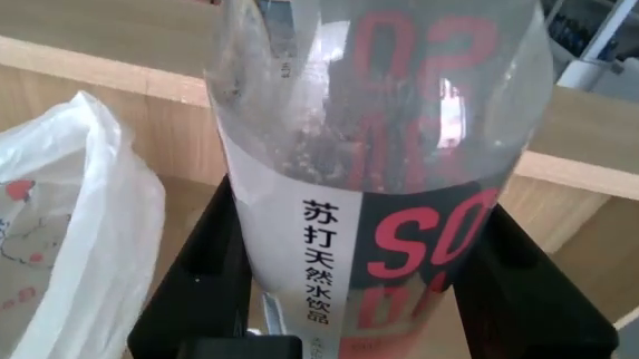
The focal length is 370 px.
The spot at (6, 317) — depth? The camera is 360 millimeters from the spot at (6, 317).
The spot at (60, 337) — depth? The camera is 294 millimeters from the spot at (60, 337).
The spot at (50, 193) — depth? The camera is 421 millimeters from the spot at (50, 193).
The spot at (86, 212) — depth? The camera is 331 millimeters from the spot at (86, 212).
The spot at (5, 180) — depth? The camera is 334 millimeters from the spot at (5, 180).
The spot at (110, 332) — depth? The camera is 357 millimeters from the spot at (110, 332).
